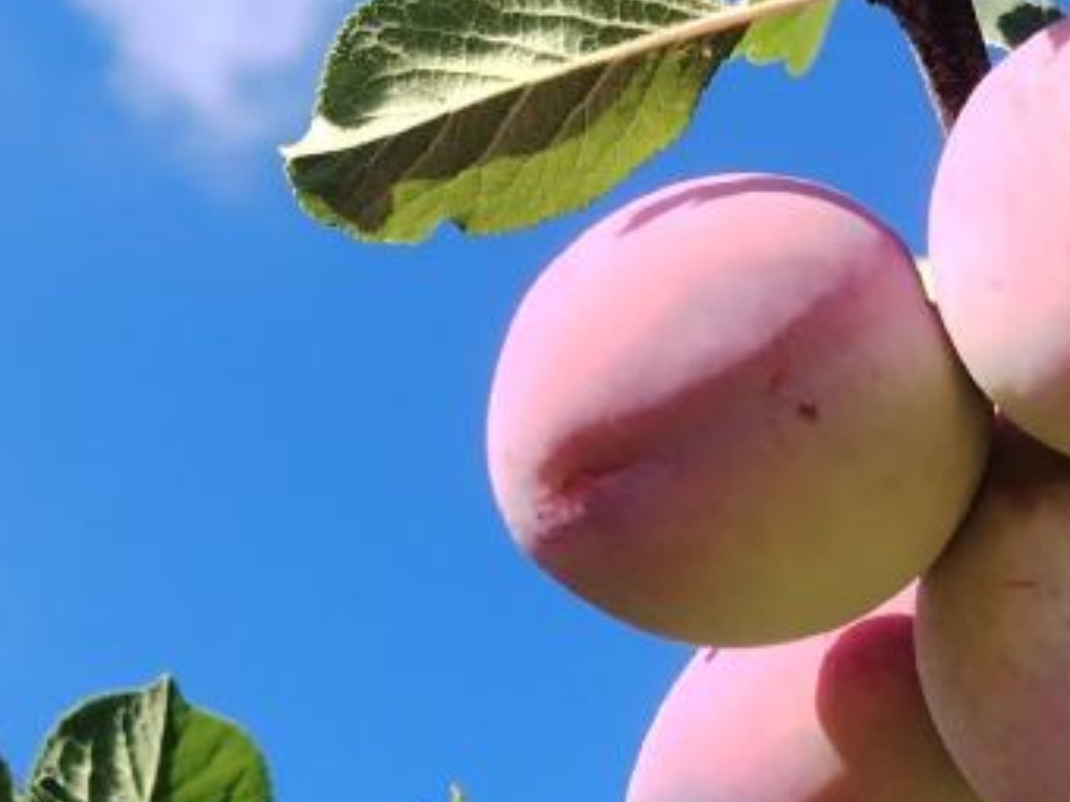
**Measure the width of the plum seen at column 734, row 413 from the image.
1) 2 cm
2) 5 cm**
2)

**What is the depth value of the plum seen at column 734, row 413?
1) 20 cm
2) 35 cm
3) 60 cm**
2)

